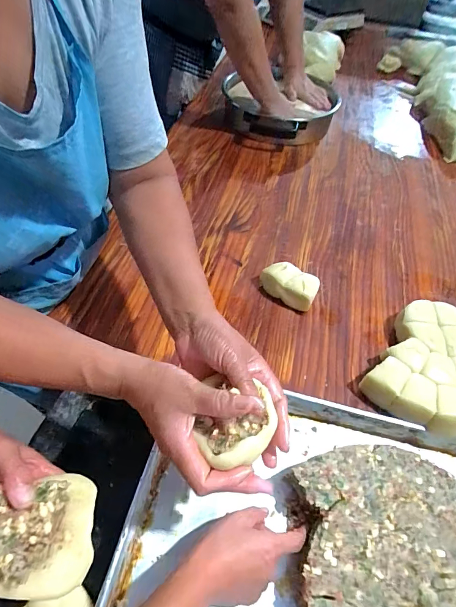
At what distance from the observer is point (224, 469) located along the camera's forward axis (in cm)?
30.0

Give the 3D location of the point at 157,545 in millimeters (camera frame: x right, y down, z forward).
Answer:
(-85, 293, 425)

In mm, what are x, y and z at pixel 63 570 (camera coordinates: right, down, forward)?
(-138, 225, 296)

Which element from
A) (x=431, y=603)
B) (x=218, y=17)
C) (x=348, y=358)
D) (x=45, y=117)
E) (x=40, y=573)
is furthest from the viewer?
(x=218, y=17)

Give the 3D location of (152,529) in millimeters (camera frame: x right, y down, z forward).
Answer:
(-93, 278, 432)

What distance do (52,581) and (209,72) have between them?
1.106 m

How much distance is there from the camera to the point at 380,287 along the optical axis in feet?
2.182

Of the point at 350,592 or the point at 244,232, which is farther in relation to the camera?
the point at 244,232

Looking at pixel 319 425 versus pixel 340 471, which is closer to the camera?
pixel 340 471

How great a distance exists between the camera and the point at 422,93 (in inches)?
46.60

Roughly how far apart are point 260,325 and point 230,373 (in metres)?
0.266

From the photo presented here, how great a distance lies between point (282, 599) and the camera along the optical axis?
40.5 cm

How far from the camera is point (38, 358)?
319 millimetres

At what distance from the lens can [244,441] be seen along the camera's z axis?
30.5 cm

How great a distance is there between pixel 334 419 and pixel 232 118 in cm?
83.4

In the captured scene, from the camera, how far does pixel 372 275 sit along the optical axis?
2.255 feet

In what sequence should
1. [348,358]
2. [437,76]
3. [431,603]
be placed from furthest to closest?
1. [437,76]
2. [348,358]
3. [431,603]

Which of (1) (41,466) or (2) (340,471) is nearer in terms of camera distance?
(1) (41,466)

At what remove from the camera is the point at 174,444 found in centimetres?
30.0

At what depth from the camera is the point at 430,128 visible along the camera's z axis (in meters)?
1.065

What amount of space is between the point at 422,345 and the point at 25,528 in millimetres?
535

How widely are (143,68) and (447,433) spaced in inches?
23.49

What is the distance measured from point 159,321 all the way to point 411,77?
1.481 m
